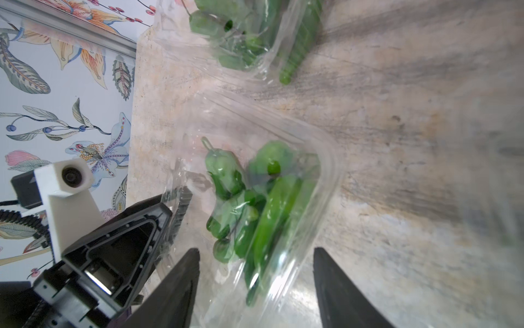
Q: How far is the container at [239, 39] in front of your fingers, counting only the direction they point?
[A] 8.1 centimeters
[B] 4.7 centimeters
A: A
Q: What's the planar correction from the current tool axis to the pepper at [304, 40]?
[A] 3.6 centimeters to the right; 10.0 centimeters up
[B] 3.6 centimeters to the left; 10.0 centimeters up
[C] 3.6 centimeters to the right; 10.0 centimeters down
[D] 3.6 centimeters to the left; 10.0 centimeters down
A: A
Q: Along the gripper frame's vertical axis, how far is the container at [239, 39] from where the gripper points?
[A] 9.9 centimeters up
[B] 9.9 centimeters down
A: A
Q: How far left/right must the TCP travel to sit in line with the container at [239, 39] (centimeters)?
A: 1.2 centimeters to the left
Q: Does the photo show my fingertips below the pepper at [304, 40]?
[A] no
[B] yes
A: B
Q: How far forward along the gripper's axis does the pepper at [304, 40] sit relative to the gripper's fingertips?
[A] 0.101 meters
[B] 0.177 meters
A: A
